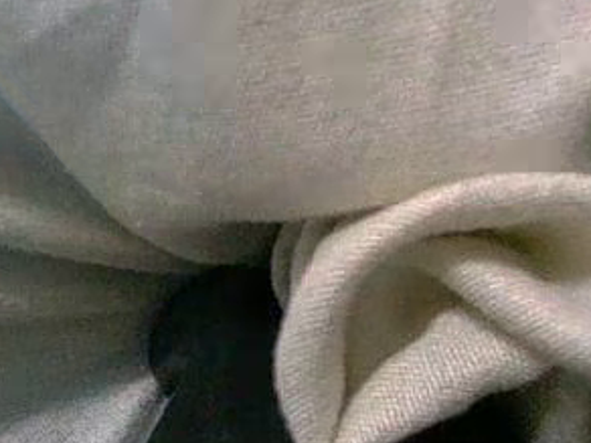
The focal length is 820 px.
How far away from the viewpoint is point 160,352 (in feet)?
0.24

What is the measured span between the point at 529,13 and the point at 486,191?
13 millimetres

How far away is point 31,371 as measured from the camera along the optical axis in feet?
0.27

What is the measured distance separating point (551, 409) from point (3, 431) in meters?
0.05

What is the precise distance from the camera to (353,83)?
0.193 feet

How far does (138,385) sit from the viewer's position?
8.4 cm

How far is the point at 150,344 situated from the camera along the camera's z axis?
0.08 m

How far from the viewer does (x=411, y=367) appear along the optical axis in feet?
0.20

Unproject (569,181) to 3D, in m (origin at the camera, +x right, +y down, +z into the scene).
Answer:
(0.019, -0.003, 0.060)

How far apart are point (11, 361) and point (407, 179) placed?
0.145 ft

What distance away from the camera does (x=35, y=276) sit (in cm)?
7.6

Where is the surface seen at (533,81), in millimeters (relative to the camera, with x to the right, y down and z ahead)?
(17, -10, 60)

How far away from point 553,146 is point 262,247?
2.4 cm

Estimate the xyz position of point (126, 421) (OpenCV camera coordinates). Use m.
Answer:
(-0.017, 0.021, 0.083)

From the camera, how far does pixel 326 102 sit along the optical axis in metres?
0.06

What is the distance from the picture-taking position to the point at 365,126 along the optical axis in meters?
0.06
